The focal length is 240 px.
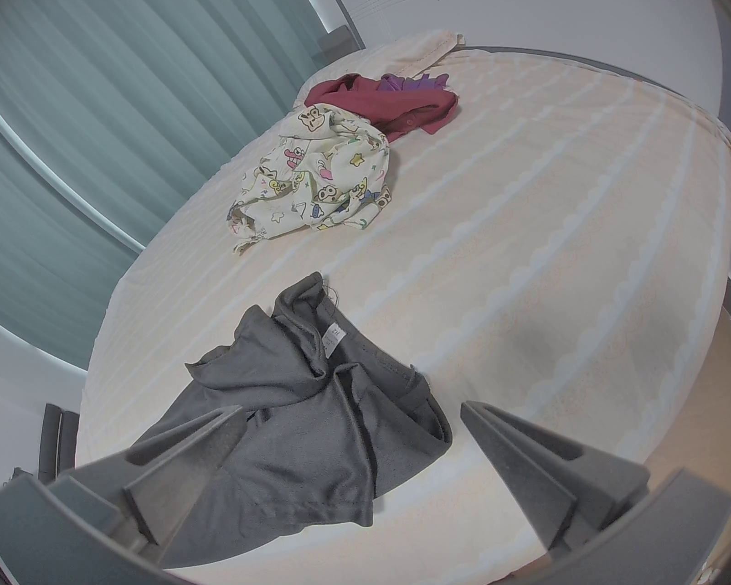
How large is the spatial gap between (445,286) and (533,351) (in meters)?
0.093

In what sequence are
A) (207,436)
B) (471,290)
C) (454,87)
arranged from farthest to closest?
(454,87) > (471,290) > (207,436)

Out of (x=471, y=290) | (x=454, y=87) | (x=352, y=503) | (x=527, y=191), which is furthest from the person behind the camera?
(x=454, y=87)

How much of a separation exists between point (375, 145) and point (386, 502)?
0.395 m

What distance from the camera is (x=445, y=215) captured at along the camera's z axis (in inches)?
9.99

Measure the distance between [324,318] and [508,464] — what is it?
0.680ft

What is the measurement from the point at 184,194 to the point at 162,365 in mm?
1319

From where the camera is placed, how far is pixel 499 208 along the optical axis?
230mm

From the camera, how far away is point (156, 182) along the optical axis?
1.006 m

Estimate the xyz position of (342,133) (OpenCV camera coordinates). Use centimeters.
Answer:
(-3.4, -25.3, 33.4)

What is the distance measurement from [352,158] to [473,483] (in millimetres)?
362

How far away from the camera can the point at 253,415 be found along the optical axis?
0.211 m

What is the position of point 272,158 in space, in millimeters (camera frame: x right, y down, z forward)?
(-157, -231, 356)

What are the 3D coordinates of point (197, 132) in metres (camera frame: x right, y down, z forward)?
(-0.944, -0.916, 0.987)

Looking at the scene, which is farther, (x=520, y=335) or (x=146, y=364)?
(x=146, y=364)

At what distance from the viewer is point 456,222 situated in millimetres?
244

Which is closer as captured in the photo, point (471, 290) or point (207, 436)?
point (207, 436)

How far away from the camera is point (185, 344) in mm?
337

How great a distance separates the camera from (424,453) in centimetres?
14.4

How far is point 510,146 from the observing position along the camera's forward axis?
26.8 cm

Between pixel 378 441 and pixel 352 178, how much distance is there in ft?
0.944

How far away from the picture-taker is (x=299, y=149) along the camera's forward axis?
0.359 metres
